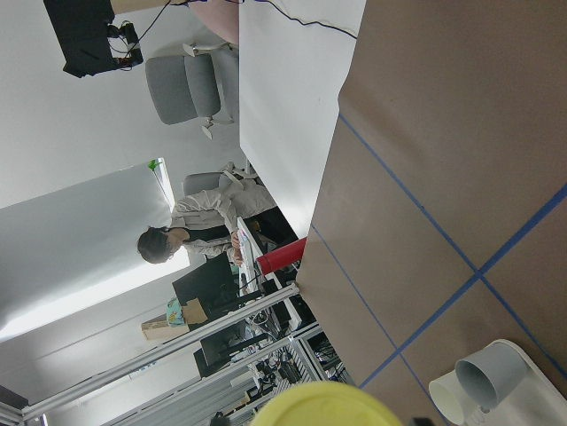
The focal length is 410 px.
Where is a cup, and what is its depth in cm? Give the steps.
Pixel: (489, 373)
Opposite edges: (467, 393), (512, 348)
Apparent size = √((512 - 467)² + (393 - 348)²) = 64 px
Physical size ≈ 9.7 cm
Depth = focal length × physical size / apparent size = 410 × 9.7 / 64 = 62.1 cm
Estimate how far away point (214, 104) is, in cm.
286.0
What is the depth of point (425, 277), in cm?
76.8
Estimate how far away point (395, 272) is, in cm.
85.9
